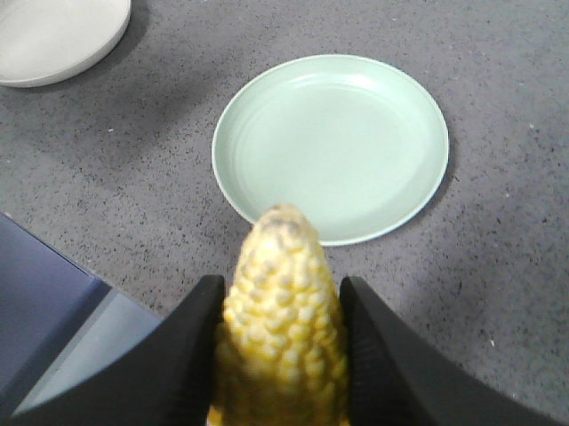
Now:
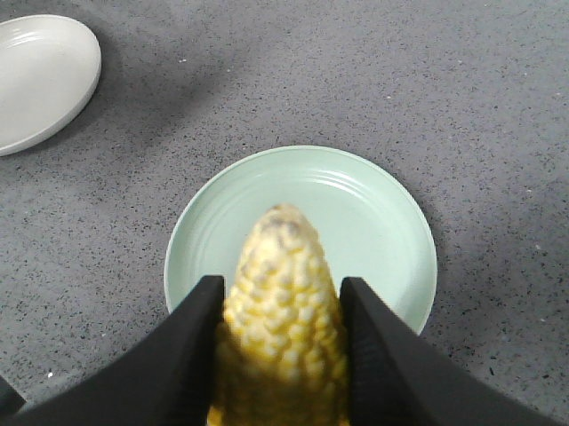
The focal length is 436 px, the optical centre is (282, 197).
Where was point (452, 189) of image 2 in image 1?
[456, 87]
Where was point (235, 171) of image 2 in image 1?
[264, 80]
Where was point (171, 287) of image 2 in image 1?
[219, 171]
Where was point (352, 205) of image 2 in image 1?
[370, 103]
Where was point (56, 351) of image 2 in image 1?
[119, 235]
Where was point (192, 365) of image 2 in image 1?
on the gripper
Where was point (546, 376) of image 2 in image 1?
[546, 220]
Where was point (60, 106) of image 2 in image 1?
[96, 42]
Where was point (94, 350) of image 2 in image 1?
[153, 230]
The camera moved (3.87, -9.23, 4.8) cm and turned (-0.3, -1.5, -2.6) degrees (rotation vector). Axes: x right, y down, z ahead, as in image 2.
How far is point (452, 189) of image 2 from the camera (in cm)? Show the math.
Same point in image 1: (456, 87)
Lens distortion: small
With the camera's turn undone = (456, 87) rotated by (0.3, 1.5, 2.6) degrees = (475, 92)
Parallax in y = 92 − 189 = -97 px
Pixels from centre = 92 − 197 = -105 px
Depth = (focal length × move down − pixels from centre × move ahead) / parallax = (436 × (-9.23) − (-105) × 4.8) / (-97) = (-4024.28 − (-504)) / (-97) = -3520.28 / (-97) = 36.3 cm
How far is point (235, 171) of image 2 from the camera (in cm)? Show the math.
Same point in image 1: (264, 80)
Lens distortion: small
With the camera's turn undone = (264, 80) rotated by (0.3, 1.5, 2.6) degrees = (281, 77)
Parallax in y = 77 − 171 = -94 px
Pixels from centre = 77 − 197 = -120 px
Depth = (focal length × move down − pixels from centre × move ahead) / parallax = (436 × (-9.23) − (-120) × 4.8) / (-94) = (-4024.28 − (-576)) / (-94) = -3448.28 / (-94) = 36.7 cm
